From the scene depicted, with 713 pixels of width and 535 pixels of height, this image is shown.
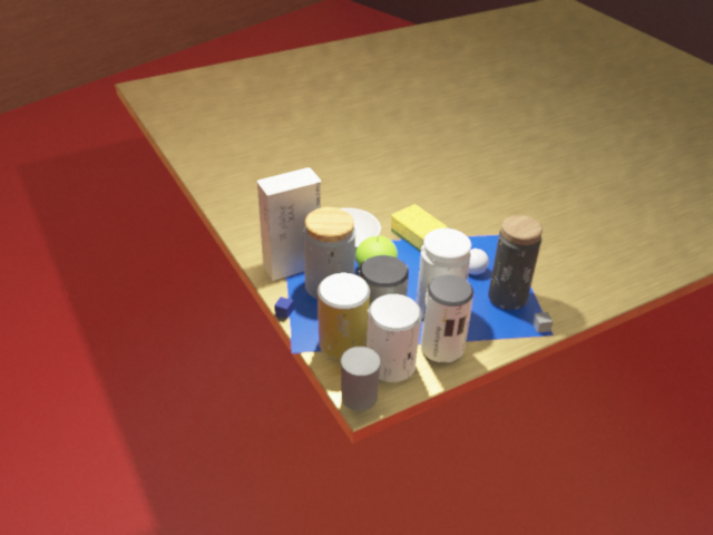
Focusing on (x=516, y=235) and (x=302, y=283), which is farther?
(x=302, y=283)

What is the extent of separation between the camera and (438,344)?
1.06 meters

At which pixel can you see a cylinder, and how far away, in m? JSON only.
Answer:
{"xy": [360, 378], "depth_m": 0.973}

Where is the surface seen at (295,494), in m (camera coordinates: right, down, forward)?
(-0.140, 0.523, 1.691)

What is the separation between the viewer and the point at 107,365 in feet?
6.50

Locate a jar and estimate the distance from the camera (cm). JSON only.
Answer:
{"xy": [515, 262], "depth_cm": 111.2}

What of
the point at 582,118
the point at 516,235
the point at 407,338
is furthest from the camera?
the point at 582,118

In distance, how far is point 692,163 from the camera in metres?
1.55

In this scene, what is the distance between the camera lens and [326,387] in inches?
41.21

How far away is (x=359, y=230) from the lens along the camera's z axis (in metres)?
1.33

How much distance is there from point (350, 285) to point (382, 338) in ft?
0.31

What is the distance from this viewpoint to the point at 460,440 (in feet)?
5.97

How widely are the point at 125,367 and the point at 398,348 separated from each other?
119.6 cm

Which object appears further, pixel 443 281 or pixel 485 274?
pixel 485 274

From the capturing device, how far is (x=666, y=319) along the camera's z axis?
2183 mm

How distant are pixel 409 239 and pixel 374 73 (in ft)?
2.33

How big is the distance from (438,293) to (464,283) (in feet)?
0.15

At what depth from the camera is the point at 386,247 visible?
1198 mm

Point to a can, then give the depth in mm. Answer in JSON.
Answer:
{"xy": [342, 313], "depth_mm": 1024}

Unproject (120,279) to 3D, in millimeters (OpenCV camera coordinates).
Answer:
(-725, 36, 2256)
